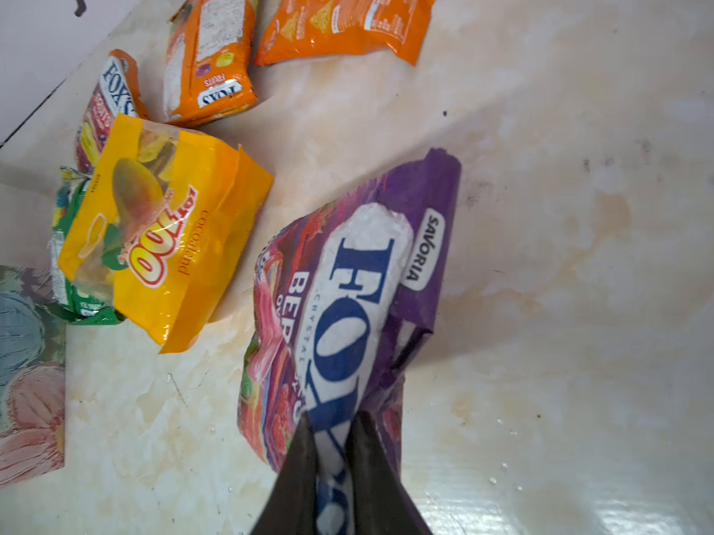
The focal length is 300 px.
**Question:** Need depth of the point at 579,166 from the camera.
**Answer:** 156 millimeters.

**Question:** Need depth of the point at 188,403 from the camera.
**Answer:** 239 millimeters.

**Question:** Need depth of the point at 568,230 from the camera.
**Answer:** 155 millimeters.

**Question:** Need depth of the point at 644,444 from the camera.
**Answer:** 136 millimeters.

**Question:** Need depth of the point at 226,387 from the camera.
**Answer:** 225 millimeters.

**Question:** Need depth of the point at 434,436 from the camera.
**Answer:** 166 millimeters.

